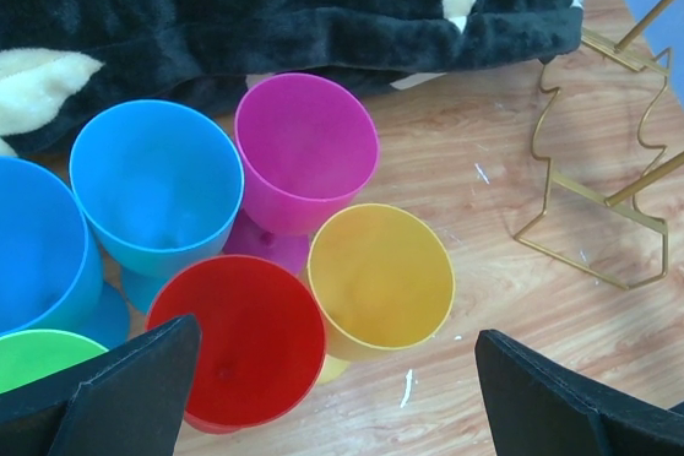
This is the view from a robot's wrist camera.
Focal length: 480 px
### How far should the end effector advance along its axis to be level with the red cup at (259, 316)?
About 7.7 centimetres.

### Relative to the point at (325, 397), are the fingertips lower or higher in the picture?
The fingertips are higher in the picture.

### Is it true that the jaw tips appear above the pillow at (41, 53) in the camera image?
No.

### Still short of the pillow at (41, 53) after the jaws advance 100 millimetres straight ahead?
yes

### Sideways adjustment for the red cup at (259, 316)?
Just about 4.7 centimetres left.

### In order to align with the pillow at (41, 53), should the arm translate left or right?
Left, that's it.

